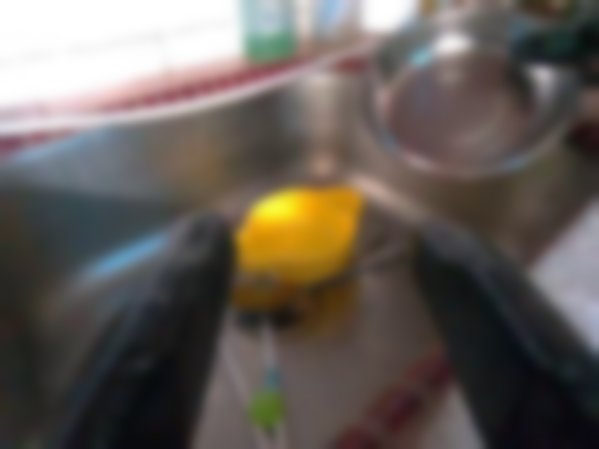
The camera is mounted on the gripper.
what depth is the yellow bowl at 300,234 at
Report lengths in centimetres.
37.6 cm.
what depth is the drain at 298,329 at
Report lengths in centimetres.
34.3 cm.
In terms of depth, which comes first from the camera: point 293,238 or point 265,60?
Point 293,238.
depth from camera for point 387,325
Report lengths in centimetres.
34.4 cm.
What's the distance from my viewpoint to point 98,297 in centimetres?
35.3 cm.
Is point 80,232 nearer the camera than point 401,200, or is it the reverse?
Point 80,232.
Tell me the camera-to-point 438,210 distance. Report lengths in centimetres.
41.2 cm.
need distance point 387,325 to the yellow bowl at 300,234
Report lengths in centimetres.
11.9 cm.
